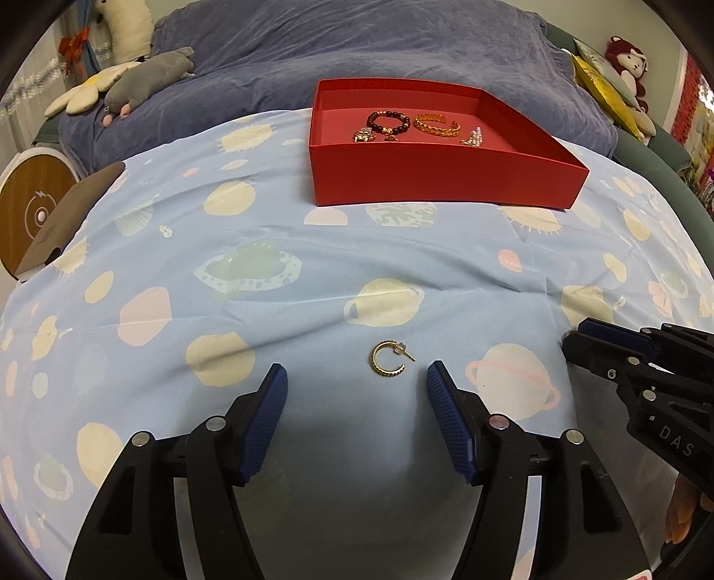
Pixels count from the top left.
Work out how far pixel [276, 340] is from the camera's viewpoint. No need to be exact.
13 centimeters
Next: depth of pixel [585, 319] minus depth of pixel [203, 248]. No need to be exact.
-4 centimeters
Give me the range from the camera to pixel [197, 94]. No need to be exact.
55 centimeters
